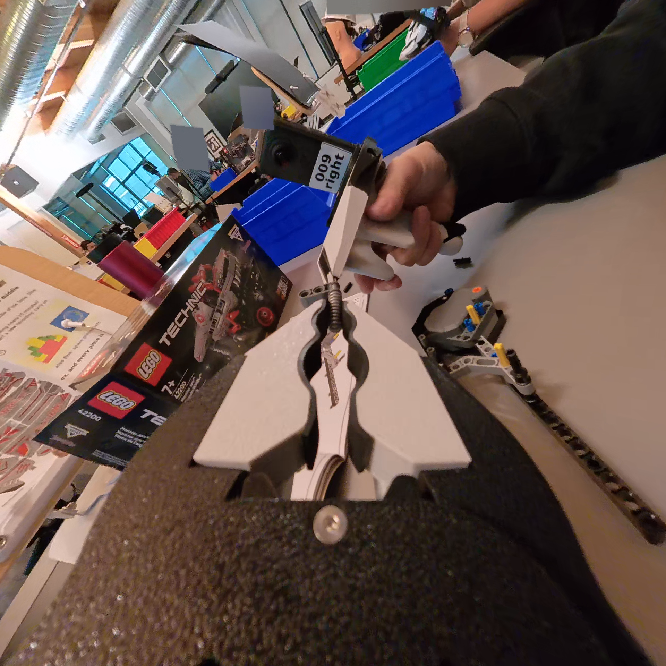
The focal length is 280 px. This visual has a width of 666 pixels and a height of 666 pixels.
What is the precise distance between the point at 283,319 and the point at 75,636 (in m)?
0.387

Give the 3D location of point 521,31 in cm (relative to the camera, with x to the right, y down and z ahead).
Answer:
(50.0, -79.9, 74.1)

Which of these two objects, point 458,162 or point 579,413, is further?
point 458,162

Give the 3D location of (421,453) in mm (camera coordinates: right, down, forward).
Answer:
(21, 29, 66)

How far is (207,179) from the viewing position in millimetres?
3266

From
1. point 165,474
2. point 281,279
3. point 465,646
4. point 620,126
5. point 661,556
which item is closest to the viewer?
point 465,646

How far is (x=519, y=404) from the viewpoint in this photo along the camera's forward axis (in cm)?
17.7

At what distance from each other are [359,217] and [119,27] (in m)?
6.855

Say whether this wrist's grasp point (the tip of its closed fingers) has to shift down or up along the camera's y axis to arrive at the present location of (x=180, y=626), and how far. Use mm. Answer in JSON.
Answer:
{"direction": "down", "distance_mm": 56}

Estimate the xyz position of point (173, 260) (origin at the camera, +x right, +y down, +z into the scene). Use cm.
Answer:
(-110.2, -50.0, 193.2)

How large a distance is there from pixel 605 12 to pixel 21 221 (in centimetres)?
760.9

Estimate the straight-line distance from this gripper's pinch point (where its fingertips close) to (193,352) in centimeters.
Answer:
20.6

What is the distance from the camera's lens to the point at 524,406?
6.89 inches

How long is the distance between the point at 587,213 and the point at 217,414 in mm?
320

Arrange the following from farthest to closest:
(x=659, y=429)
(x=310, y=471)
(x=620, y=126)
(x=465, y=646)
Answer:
1. (x=620, y=126)
2. (x=310, y=471)
3. (x=659, y=429)
4. (x=465, y=646)

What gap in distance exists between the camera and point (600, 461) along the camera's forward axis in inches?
4.80

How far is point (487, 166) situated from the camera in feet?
0.803

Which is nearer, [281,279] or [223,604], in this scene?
[223,604]

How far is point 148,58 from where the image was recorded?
494.2 cm

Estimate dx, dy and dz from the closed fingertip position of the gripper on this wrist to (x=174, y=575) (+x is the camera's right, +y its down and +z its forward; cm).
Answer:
(-2.5, 5.3, -10.9)

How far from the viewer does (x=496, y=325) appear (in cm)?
21.0

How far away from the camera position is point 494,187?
256mm

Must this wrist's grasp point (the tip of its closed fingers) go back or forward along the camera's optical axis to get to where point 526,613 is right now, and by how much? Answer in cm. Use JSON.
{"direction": "back", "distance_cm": 11.2}

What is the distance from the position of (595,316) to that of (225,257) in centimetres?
36.9

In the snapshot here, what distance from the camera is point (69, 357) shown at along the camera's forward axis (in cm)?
31.9

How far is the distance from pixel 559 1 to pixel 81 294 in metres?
1.208

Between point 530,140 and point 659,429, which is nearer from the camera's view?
point 659,429
